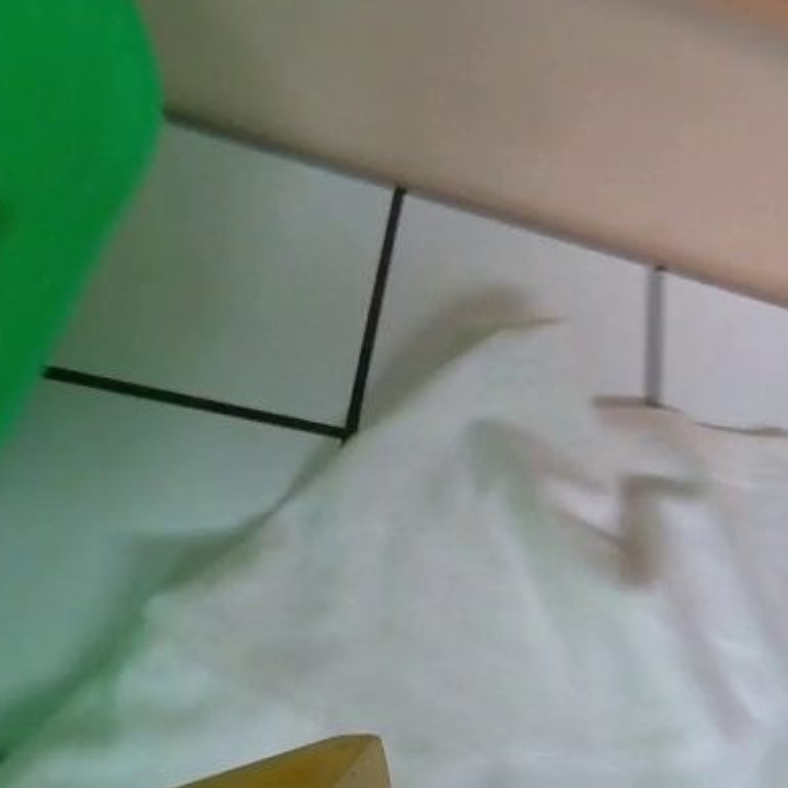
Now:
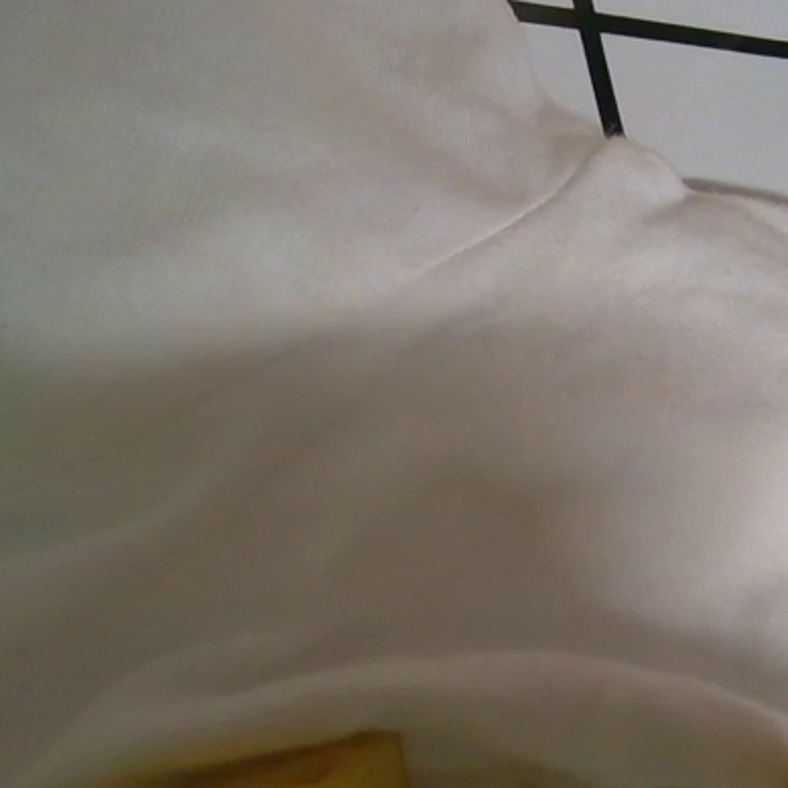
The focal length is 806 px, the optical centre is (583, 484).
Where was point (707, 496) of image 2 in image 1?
out of view
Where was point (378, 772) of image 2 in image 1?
on the gripper
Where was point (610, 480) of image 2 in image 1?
out of view
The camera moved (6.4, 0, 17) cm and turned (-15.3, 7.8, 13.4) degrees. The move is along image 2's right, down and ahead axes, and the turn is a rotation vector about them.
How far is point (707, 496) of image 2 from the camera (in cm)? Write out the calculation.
In image 1: out of view, so can't triangulate
Estimated depth ≈ 11.9 cm
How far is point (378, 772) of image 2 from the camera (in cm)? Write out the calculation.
In image 1: it moves with the camera, so can't triangulate
Estimated depth ≈ 8.4 cm
